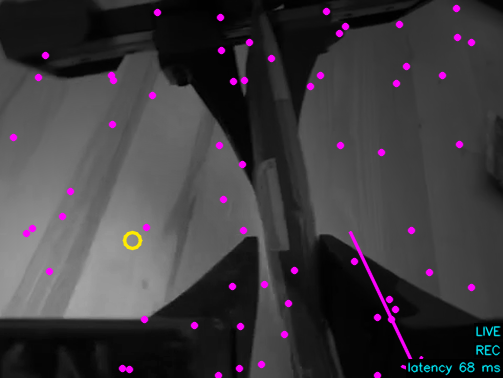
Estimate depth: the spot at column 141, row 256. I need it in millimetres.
188 mm.
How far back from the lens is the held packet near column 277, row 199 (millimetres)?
94 mm.
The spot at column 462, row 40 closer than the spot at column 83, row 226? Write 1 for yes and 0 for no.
0
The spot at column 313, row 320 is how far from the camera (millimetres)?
91 mm.
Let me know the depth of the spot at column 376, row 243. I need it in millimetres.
244 mm.
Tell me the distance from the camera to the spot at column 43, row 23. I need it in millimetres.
120 mm.
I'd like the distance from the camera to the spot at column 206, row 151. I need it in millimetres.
231 mm.
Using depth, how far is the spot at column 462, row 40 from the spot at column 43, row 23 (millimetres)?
472 mm.
